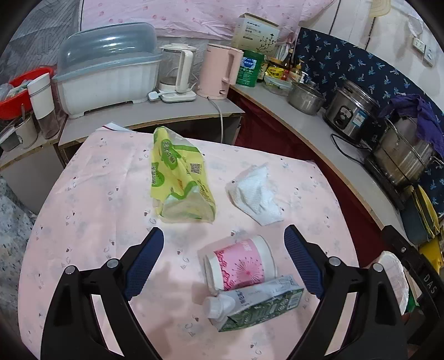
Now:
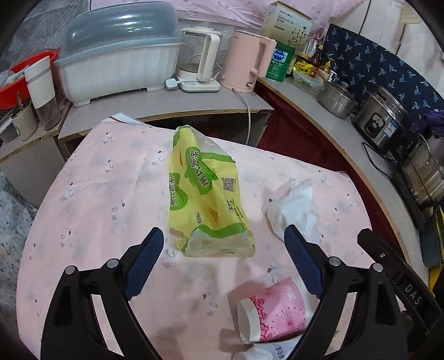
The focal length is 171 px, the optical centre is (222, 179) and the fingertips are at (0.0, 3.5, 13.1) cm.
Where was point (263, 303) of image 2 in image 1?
[222, 252]
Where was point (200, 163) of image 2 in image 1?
[170, 149]
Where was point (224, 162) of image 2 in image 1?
[192, 152]
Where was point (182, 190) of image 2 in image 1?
[160, 173]
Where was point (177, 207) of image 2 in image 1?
[157, 185]
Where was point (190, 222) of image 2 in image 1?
[166, 194]
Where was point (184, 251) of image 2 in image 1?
[162, 215]
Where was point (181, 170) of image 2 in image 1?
[159, 159]
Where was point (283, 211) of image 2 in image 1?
[239, 186]
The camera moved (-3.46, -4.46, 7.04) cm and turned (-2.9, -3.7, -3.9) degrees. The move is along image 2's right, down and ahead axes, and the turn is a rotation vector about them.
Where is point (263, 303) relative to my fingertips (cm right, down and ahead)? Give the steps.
Same point in image 1: (222, 252)
Lens distortion: too large to triangulate
Depth by eye ≈ 14.0 cm
Right of the camera ≈ 4.2 cm
Down from the camera ≈ 12.9 cm
Offset = (right, down, depth) − fingertips = (4.2, 12.9, 14.0) − (0.0, 3.5, 13.1) = (4.2, 9.4, 0.9) cm
Between the fingers? no
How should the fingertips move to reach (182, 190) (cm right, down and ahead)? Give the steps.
Same point in image 1: (160, 173)
Lens distortion: too large to triangulate
Depth by eye ≈ 19.4 cm
Right of the camera = (x − centre x) × depth ÷ focal length = (182 − 222) × 19.4 ÷ 171 = -4.5 cm
Down from the camera = (y − centre y) × depth ÷ focal length = (190 − 179) × 19.4 ÷ 171 = 1.2 cm
Offset = (right, down, depth) − fingertips = (-4.5, 1.2, 19.4) − (0.0, 3.5, 13.1) = (-4.5, -2.3, 6.3) cm
Between the fingers? no
